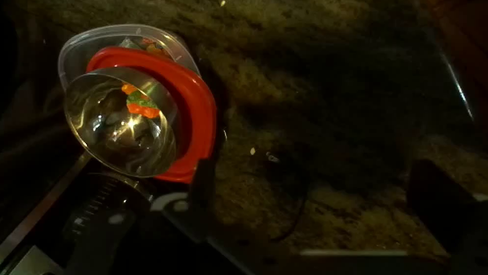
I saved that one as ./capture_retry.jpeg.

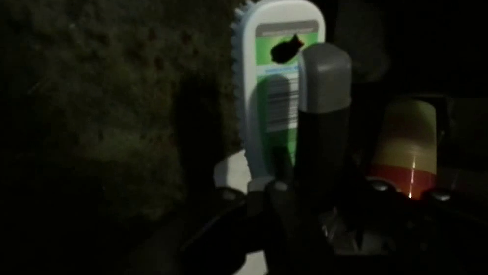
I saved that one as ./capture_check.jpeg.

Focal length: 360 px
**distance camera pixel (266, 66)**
It's about 6.1 inches away.

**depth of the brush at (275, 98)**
Maybe 6.3 inches.

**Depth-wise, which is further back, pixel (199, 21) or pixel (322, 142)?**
Pixel (199, 21).

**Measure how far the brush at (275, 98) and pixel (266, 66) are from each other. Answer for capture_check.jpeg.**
About 0.6 inches.

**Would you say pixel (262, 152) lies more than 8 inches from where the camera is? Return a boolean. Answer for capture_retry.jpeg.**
true

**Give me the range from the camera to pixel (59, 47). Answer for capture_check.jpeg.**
7.3 inches or so.

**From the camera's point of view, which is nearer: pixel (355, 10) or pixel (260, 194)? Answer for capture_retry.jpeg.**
I'd say pixel (355, 10).

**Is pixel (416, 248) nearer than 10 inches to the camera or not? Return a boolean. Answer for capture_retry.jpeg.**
false

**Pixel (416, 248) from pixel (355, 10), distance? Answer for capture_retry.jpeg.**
That's roughly 14.8 inches.

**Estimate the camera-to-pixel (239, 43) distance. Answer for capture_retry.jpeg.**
I'd say 17.1 inches.

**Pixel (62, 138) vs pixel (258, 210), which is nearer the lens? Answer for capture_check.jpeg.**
Pixel (258, 210) is nearer the lens.

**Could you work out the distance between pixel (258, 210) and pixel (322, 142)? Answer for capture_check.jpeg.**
It's about 1.4 inches.

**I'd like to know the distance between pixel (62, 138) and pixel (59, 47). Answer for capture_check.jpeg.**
Just about 1.9 inches.

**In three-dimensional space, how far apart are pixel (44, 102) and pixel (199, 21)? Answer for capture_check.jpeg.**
4.3 inches or so.

